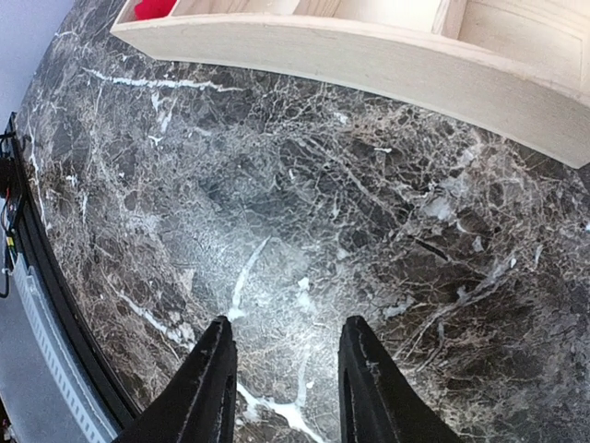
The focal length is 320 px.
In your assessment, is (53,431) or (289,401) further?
(53,431)

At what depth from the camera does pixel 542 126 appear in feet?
0.31

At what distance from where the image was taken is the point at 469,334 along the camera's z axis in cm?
12.1

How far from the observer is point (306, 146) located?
0.542ft

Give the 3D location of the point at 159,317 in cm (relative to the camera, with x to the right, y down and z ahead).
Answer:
(-8.7, 6.6, 20.0)

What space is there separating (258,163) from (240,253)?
0.05 meters

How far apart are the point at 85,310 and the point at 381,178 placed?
0.896ft

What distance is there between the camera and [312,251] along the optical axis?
158 millimetres

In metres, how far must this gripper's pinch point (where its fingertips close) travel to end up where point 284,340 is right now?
0.09

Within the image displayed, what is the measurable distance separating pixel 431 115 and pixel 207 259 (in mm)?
148

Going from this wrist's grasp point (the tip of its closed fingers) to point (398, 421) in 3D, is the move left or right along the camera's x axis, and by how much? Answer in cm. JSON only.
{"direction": "right", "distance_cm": 1.7}

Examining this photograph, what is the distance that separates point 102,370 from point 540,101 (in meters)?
0.34

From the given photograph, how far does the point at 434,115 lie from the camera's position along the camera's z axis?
137 millimetres

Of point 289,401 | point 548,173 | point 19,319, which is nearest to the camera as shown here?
point 548,173

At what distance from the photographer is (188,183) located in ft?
0.65

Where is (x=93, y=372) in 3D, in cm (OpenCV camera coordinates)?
(-18.1, 14.1, 23.6)

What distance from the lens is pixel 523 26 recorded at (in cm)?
11.3

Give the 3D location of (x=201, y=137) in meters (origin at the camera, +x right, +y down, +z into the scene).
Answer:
(-0.056, -0.056, 0.199)

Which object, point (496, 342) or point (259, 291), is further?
point (259, 291)

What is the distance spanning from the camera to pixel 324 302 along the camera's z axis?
0.15 metres

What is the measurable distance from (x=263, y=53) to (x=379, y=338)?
0.521ft

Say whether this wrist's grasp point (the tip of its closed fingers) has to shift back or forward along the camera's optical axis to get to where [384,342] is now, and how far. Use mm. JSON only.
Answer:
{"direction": "forward", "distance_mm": 57}

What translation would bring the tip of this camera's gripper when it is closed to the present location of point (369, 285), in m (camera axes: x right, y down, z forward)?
(0.038, 0.000, 0.063)

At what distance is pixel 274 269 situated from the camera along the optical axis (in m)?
0.17

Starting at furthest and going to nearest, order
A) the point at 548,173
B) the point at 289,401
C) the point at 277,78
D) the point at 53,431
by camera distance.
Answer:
the point at 53,431 → the point at 277,78 → the point at 289,401 → the point at 548,173

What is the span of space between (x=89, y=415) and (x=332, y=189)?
12.29 inches

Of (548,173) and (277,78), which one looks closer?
(548,173)
